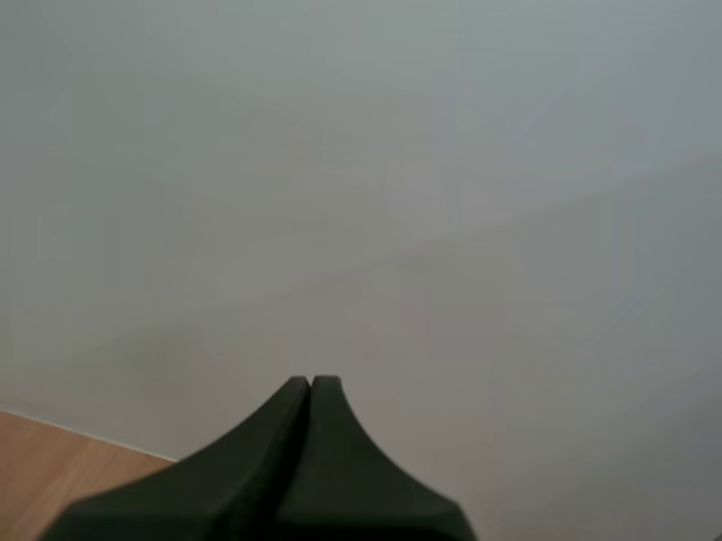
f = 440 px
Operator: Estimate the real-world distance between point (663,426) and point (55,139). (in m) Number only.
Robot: 0.546
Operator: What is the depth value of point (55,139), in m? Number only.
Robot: 0.318
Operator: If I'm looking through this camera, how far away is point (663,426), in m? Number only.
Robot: 0.379
